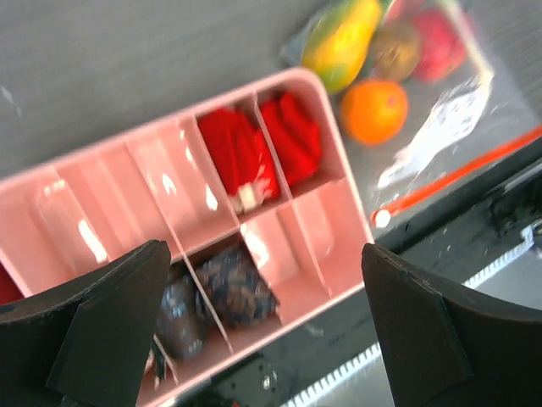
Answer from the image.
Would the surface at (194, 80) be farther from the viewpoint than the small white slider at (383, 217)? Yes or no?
no
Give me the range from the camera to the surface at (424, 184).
0.474 m
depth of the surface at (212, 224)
0.351 m
